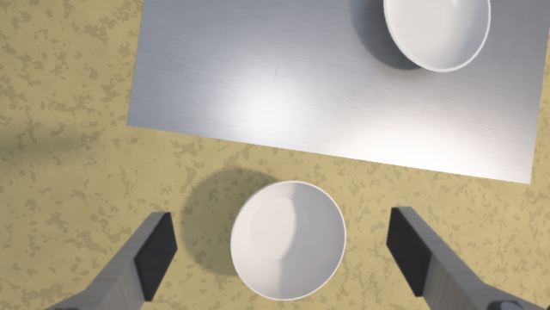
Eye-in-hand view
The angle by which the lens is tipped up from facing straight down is 13 degrees.
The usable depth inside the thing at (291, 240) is 1.5in.
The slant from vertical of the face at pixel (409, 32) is 90 degrees.
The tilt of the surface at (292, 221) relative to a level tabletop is 0 degrees.
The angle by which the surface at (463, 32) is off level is 37 degrees.
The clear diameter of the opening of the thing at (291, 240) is 3.9in.
